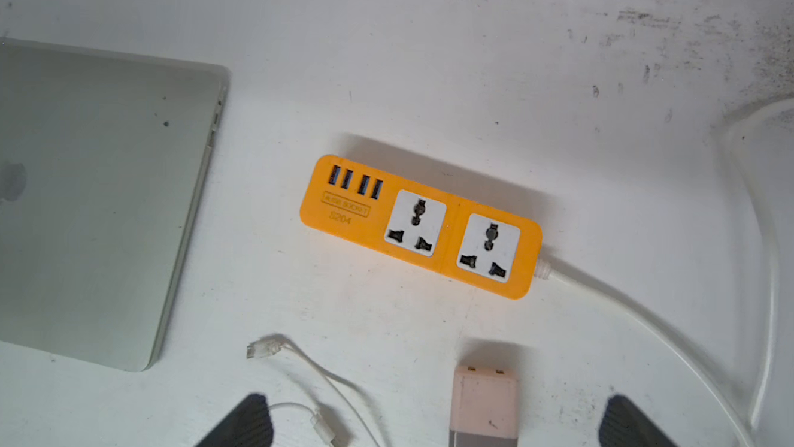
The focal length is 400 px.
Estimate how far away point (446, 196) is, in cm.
26.6
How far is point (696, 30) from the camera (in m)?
0.31
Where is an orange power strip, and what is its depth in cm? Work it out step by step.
Position in the image: (430, 227)
Edge pixels: (308, 187), (535, 264)
Size in the image = sqrt((535 - 308)^2 + (264 - 187)^2) = 240 px
Actual size ≈ 15.6 cm
Depth = focal length * actual size / size in the image = 400 * 15.6 / 240 = 26.0 cm
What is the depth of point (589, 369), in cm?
27.1
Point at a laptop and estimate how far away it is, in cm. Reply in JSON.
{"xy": [27, 172], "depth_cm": 30.9}
